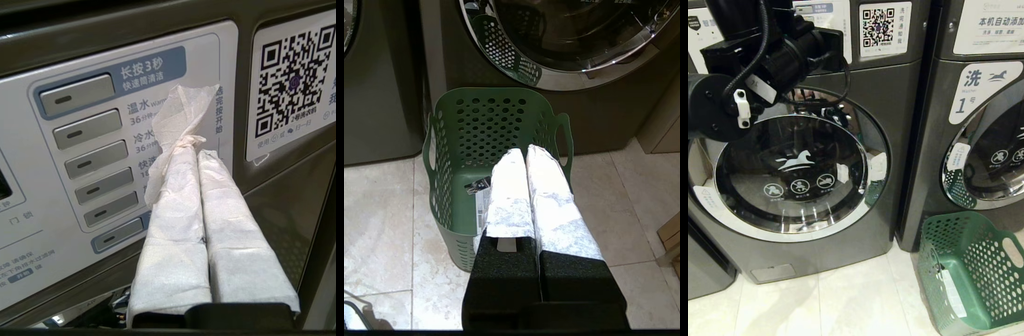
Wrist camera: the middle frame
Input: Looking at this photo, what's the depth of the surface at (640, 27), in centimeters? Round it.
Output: about 70 cm
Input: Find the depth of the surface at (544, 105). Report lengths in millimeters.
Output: about 742 mm
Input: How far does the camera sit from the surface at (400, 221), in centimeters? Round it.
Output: about 84 cm
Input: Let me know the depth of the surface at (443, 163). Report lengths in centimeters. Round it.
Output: about 75 cm
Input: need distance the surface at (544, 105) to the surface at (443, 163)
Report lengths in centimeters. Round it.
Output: about 29 cm
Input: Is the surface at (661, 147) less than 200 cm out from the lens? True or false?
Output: true
